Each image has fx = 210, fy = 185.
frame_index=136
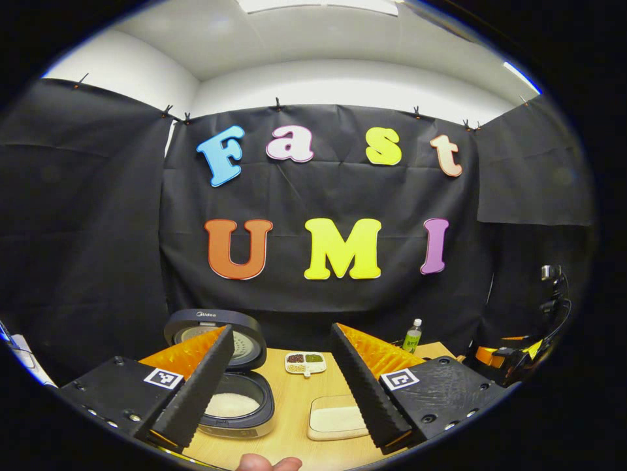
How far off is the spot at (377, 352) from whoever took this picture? About 10.0 centimeters.
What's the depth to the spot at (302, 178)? About 87.1 centimeters.
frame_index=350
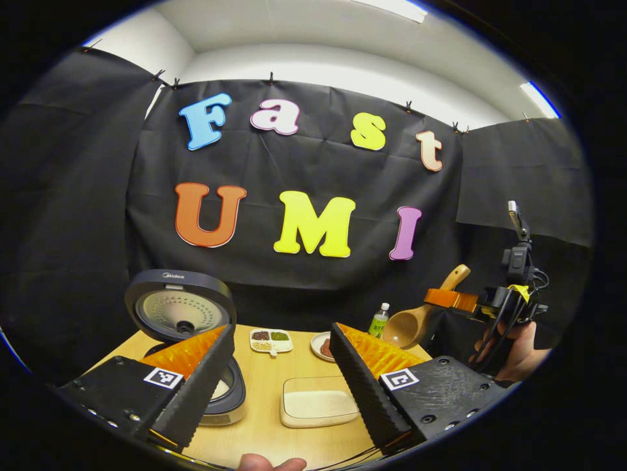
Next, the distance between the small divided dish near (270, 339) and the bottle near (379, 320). About 38.9 centimeters.
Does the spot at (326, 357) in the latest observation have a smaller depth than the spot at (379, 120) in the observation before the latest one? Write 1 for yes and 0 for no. 1
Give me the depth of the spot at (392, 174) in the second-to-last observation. About 85.4 centimeters.
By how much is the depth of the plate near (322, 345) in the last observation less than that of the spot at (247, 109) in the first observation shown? 23.7 centimeters.
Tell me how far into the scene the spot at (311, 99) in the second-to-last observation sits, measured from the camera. About 95.8 centimeters.
